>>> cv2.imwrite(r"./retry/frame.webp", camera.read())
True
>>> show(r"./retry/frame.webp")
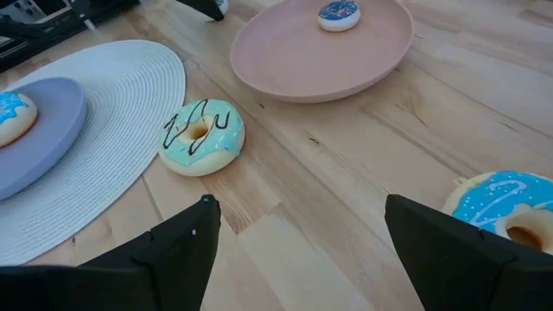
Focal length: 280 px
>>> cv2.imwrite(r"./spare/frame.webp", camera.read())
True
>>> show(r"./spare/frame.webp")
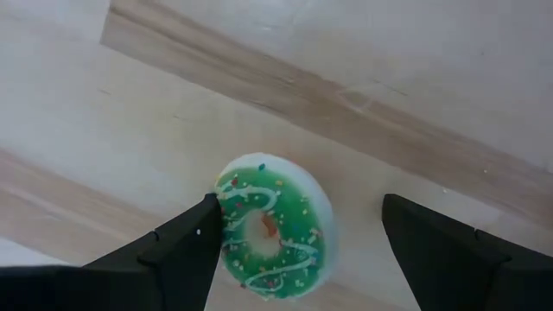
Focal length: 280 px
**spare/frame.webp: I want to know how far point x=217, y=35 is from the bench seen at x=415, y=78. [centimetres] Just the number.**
6

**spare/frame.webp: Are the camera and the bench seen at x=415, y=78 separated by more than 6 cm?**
Yes.

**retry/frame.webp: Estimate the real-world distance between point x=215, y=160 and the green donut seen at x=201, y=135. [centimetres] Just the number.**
4

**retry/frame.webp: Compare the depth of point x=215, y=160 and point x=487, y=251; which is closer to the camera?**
point x=487, y=251

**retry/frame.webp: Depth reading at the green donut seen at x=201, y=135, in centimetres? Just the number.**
26

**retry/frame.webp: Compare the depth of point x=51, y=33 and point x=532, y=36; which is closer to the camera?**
point x=532, y=36

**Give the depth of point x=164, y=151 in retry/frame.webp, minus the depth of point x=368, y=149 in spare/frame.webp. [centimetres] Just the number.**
15

